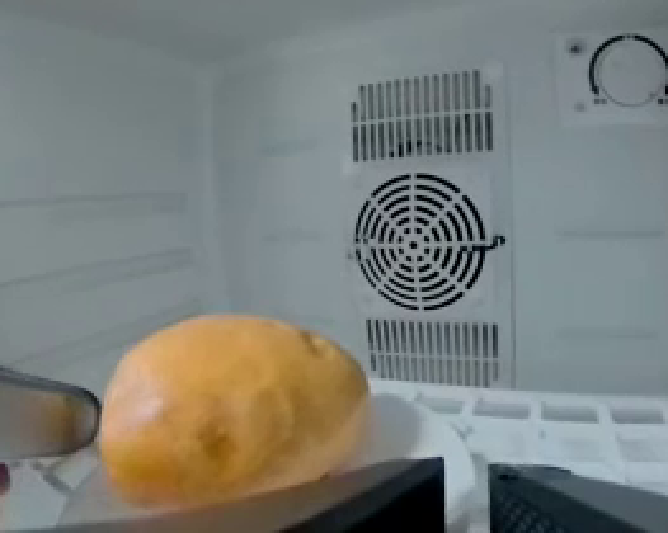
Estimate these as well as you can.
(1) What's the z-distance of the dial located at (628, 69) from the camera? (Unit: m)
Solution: 0.145
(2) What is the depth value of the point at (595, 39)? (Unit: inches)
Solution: 6.0
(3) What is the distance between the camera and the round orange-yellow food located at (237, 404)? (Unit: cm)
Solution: 10.7
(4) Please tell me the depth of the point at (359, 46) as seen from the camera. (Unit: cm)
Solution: 22.3
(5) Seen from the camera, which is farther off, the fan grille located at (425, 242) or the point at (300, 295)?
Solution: point at (300, 295)
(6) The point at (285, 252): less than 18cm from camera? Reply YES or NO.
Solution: NO.
